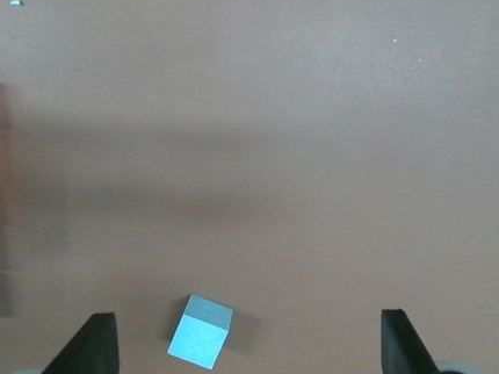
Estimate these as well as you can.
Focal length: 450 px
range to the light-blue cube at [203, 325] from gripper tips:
438 mm
